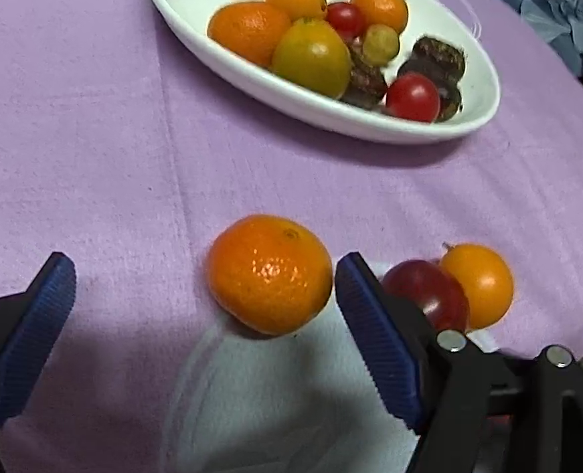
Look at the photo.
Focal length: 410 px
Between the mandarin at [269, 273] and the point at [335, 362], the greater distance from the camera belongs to the point at [335, 362].
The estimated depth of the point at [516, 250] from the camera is 216 millimeters.
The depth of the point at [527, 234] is 226 millimeters.
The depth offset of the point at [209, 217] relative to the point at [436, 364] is 77 millimeters.
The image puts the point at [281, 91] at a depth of 164 millimeters.
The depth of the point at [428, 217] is 204 millimeters.
